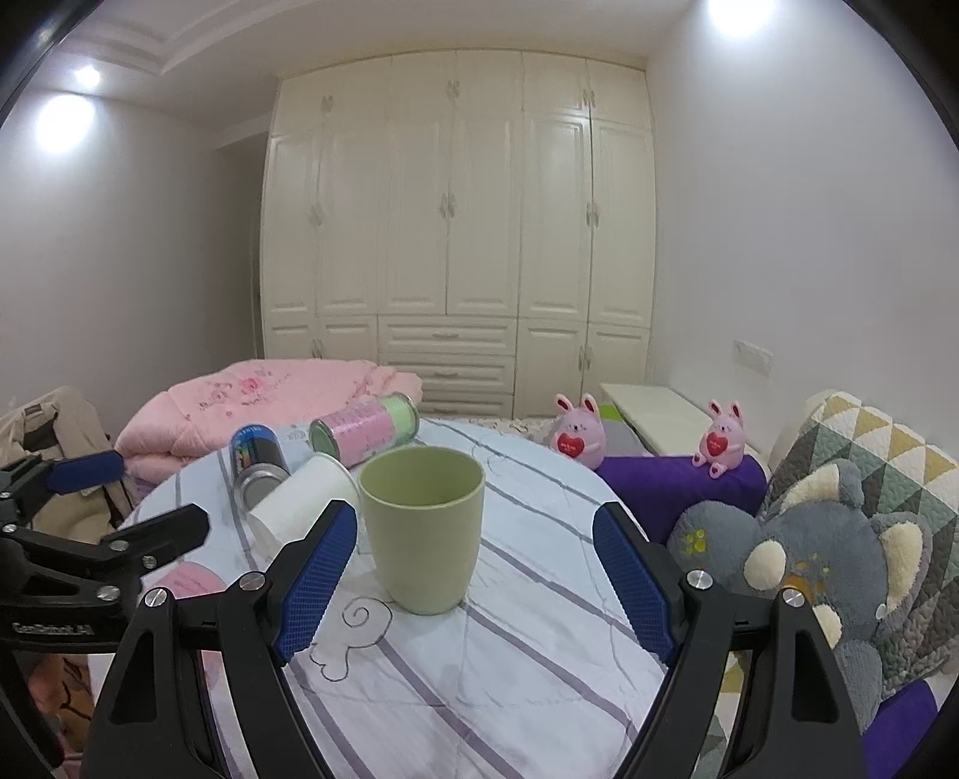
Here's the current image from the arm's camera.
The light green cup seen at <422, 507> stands 97 millimeters high.
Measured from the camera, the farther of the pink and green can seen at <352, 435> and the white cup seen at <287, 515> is the pink and green can.
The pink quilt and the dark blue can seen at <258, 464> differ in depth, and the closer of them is the dark blue can.
